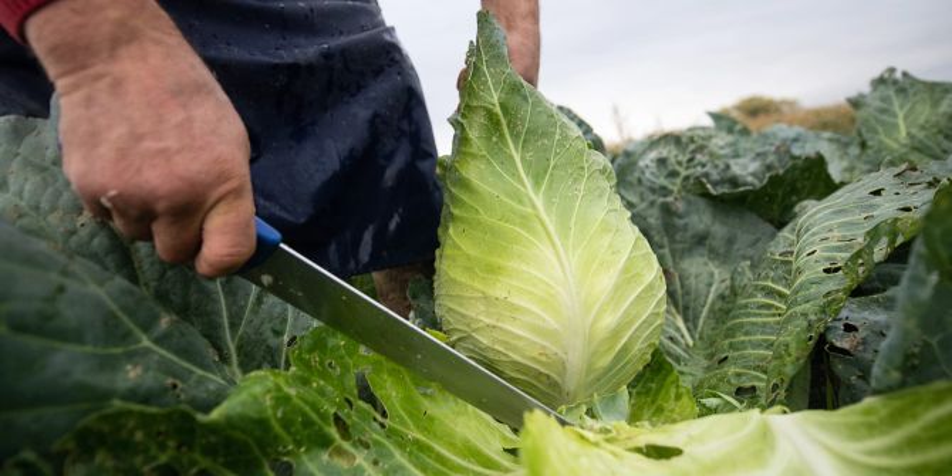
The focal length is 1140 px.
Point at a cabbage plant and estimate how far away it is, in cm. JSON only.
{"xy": [539, 243], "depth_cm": 84.0}
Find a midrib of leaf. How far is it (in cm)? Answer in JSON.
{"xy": [566, 266], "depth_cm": 83.4}
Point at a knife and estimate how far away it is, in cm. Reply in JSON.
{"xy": [381, 328], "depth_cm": 73.2}
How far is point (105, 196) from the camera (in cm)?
66.7
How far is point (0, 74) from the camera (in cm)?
99.3
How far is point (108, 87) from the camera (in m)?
0.68
